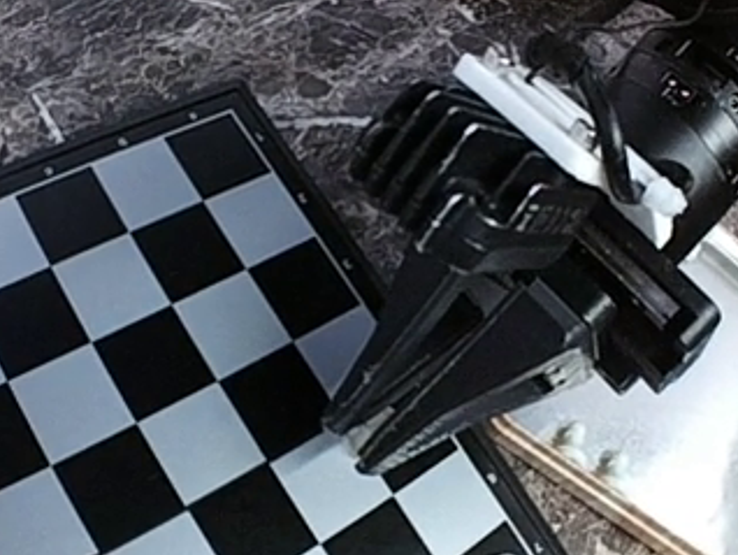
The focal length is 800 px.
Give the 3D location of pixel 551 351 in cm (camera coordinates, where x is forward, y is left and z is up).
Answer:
(20.5, -4.8, -2.0)

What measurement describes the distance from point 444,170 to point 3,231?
0.613ft

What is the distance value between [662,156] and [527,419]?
14.0cm

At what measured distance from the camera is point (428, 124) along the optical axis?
0.14 meters

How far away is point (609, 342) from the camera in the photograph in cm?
21.9

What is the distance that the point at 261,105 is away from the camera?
322mm

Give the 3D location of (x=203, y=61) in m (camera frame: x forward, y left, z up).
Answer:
(0.343, 0.074, 0.097)

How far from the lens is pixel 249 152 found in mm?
310

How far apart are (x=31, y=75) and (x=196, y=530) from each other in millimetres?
201

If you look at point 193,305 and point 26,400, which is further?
point 193,305

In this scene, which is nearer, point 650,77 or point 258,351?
point 650,77

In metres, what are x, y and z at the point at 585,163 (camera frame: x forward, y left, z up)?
(0.146, -0.041, 0.021)

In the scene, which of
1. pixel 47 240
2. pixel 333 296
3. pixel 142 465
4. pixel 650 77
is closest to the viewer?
pixel 650 77

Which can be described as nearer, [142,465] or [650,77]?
[650,77]

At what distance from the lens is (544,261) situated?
16.7 centimetres

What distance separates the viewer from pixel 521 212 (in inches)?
5.59

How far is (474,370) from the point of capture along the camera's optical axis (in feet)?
0.70

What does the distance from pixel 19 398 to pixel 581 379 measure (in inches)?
6.93

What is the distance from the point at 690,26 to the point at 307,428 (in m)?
0.18

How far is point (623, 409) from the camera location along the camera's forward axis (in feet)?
1.10

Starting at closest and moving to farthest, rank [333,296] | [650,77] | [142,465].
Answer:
[650,77] → [142,465] → [333,296]

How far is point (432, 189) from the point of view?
13.9 cm

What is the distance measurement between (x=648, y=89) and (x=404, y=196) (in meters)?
0.11
